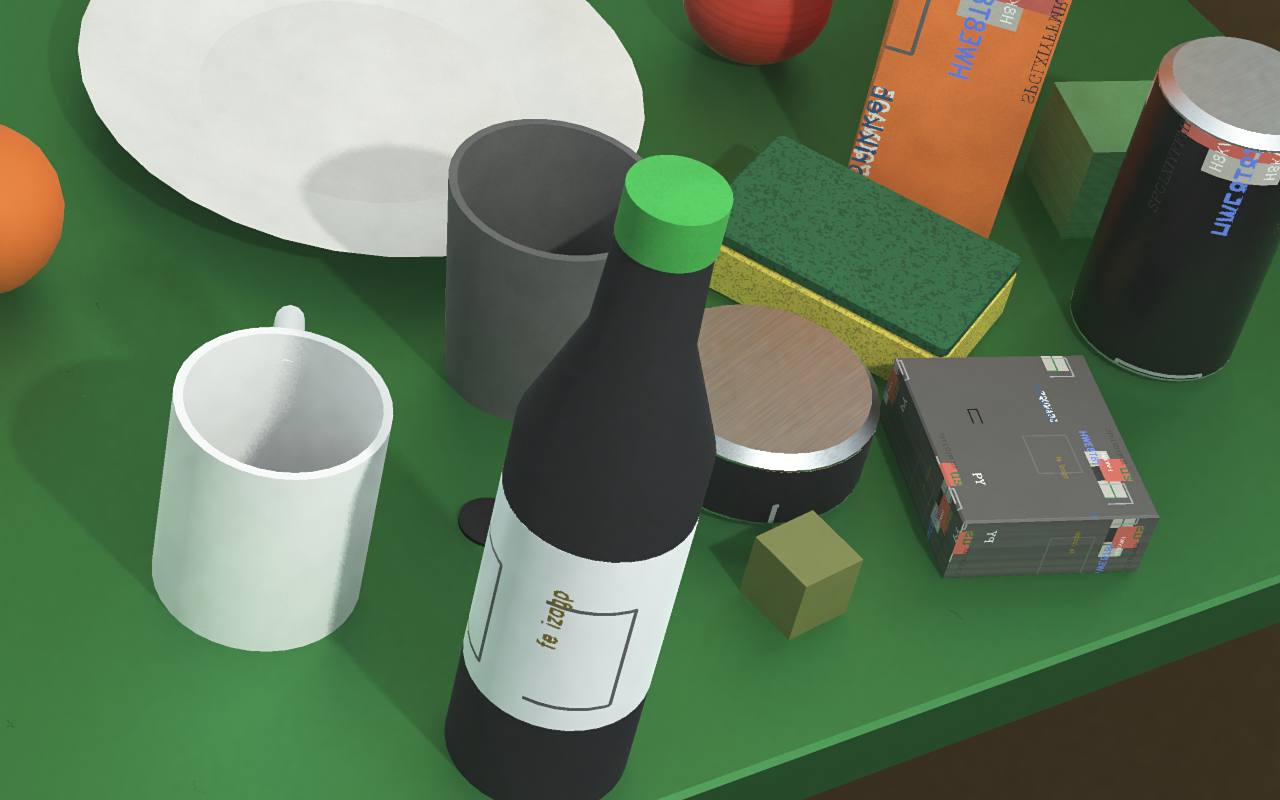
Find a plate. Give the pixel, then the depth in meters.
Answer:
[343,102], 1.204 meters

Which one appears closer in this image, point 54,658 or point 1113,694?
point 54,658

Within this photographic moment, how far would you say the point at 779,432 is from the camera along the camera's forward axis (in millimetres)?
1066

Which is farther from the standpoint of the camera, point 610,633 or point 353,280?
point 353,280

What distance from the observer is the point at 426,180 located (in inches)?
46.40

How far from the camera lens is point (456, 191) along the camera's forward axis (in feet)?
3.432

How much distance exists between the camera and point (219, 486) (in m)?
0.948

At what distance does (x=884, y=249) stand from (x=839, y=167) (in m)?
0.049

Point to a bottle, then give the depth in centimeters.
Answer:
[595, 510], 87.7 centimeters

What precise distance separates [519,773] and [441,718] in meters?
0.044

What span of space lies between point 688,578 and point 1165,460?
8.12 inches

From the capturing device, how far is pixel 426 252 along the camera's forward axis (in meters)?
1.125

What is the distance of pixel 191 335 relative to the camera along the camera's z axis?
1096 mm

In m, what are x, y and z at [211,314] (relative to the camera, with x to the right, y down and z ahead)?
(-0.154, -0.031, 1.106)

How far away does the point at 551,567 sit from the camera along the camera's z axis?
0.896m

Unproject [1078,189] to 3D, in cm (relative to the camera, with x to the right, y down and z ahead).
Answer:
(17.4, -8.4, 122.0)

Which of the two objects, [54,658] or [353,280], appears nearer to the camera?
[54,658]

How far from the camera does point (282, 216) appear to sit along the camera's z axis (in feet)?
3.710

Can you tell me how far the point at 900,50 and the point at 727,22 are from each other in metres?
0.103
